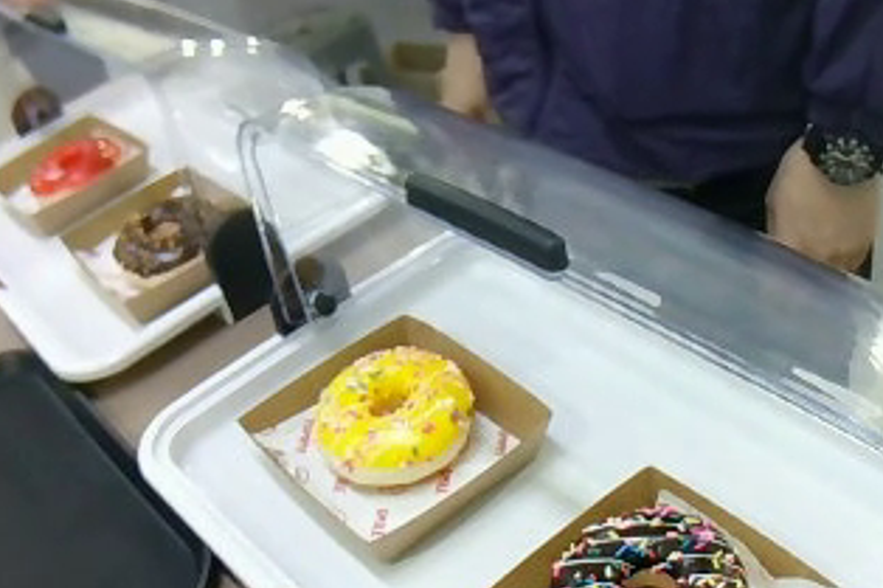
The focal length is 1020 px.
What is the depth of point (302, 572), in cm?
53.1
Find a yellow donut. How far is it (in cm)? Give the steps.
Location: (395, 417)
Opposite edges: (316, 416), (471, 416)
Apparent size = 471 - 316 = 155 px
Real size: about 9.0 cm
Distance = focal length * real size / apparent size = 1020 * 9.0 / 155 = 59.2 cm
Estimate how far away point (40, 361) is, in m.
0.696
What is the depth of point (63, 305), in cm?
73.4
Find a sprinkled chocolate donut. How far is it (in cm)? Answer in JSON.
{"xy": [651, 586], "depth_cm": 46.1}
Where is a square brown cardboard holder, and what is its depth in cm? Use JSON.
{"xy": [507, 403], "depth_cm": 58.2}
